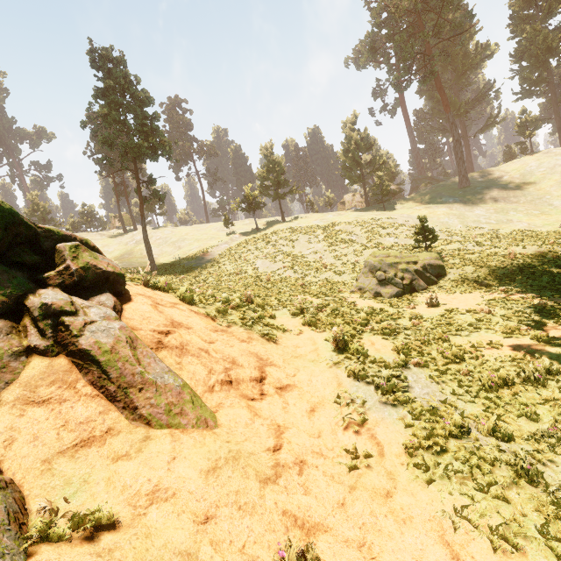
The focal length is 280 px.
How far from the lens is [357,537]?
4.51 m

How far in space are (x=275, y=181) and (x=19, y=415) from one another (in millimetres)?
46447

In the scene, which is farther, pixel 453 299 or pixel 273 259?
pixel 273 259

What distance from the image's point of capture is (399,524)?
4781 millimetres

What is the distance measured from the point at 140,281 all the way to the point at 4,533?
7996 mm

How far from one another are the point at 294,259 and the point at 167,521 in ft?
83.1

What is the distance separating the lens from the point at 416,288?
17.3 metres

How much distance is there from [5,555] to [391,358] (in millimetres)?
9280

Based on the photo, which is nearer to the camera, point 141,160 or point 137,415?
point 137,415

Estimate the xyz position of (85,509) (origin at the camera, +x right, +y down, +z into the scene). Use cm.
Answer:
(-269, 316, 387)

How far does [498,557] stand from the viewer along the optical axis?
4.18 meters

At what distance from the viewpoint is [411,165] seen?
7925 centimetres

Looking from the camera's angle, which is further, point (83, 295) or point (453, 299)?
point (453, 299)

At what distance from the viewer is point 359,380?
8.24 m

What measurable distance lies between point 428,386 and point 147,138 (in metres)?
35.6

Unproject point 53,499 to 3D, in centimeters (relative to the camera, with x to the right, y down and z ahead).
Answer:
(-324, 311, 399)

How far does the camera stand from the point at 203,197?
7406cm

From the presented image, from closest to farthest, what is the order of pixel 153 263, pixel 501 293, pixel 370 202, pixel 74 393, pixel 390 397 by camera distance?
pixel 74 393, pixel 390 397, pixel 501 293, pixel 153 263, pixel 370 202

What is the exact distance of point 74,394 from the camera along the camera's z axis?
5234 millimetres

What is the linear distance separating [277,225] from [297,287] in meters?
23.1

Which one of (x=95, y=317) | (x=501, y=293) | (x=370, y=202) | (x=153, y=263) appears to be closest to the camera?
(x=95, y=317)

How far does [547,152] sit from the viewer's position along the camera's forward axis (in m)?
49.6

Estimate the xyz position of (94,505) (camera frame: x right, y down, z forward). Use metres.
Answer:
(-2.62, 3.16, 3.94)
